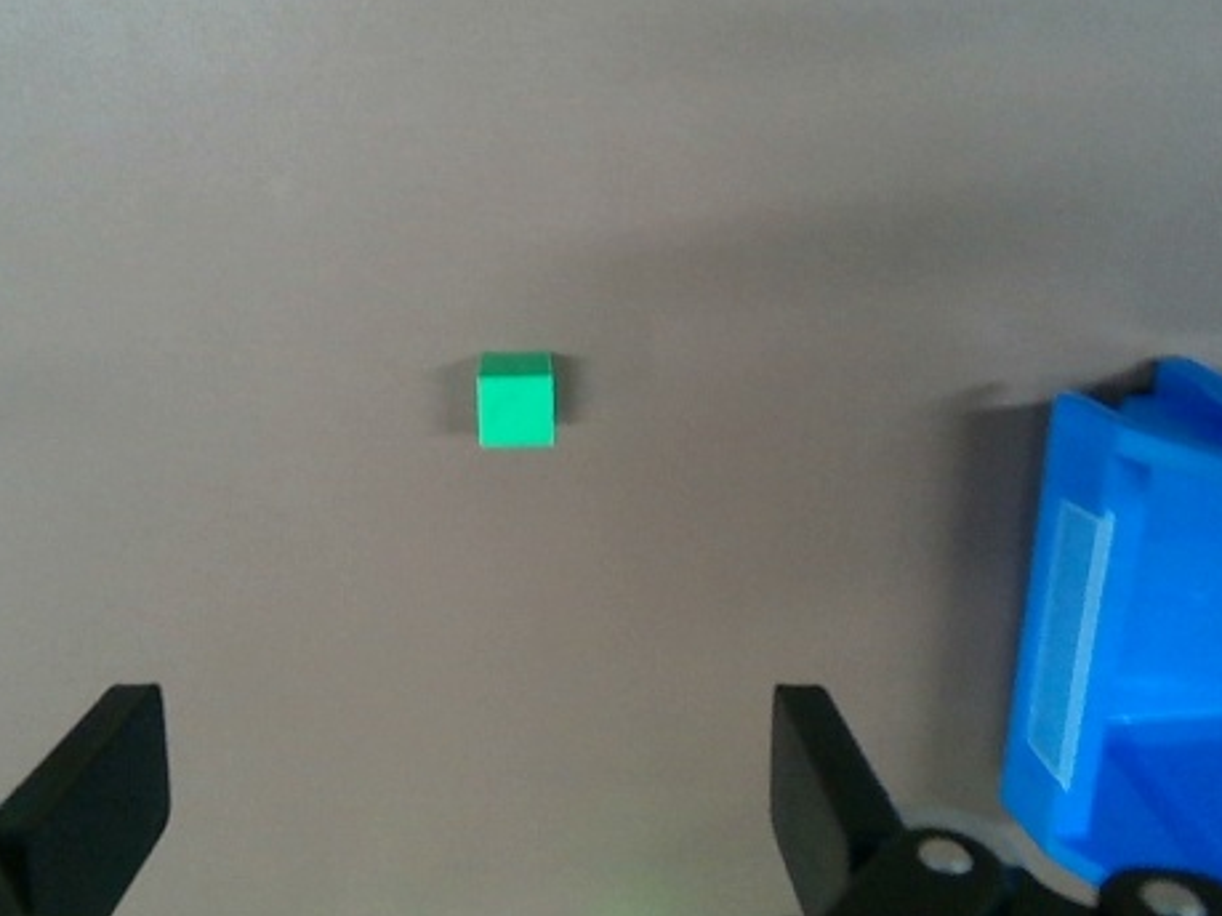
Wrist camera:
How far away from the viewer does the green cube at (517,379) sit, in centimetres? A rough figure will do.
48 centimetres
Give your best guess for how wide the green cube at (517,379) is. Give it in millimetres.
36 millimetres
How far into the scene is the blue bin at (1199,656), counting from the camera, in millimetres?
564 millimetres
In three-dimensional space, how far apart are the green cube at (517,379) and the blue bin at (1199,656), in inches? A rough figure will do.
16 inches
